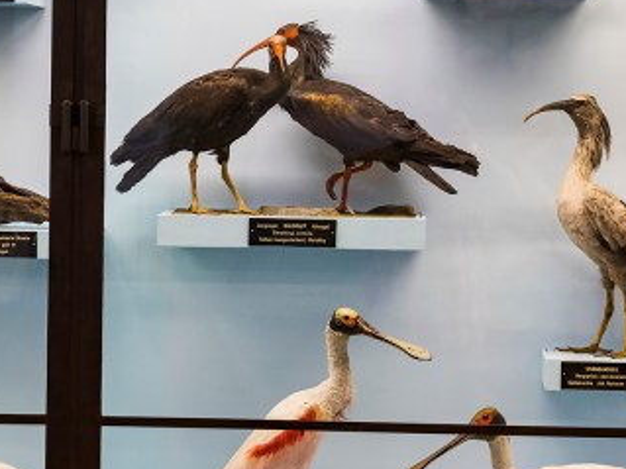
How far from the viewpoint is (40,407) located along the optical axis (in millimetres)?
3212

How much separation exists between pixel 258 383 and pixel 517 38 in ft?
2.76

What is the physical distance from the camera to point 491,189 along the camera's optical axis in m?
3.24

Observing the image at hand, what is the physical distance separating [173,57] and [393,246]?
561mm

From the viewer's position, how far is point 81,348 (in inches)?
124

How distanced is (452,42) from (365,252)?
0.44 m

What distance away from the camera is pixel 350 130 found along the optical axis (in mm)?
3236

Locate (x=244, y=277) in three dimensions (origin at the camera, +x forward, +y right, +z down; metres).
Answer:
(3.26, -0.13, 0.08)

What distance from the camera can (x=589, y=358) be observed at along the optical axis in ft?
10.6

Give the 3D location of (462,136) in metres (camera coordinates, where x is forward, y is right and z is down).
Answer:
(3.24, 0.29, -0.19)

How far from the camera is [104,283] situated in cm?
320

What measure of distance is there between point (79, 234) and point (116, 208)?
98mm

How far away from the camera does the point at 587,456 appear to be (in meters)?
3.23

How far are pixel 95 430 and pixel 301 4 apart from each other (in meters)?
0.92

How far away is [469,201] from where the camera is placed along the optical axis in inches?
127

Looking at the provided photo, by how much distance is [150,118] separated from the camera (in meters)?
3.21

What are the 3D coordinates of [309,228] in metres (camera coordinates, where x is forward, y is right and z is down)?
(3.23, -0.01, -0.01)

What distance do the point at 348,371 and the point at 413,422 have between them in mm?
160
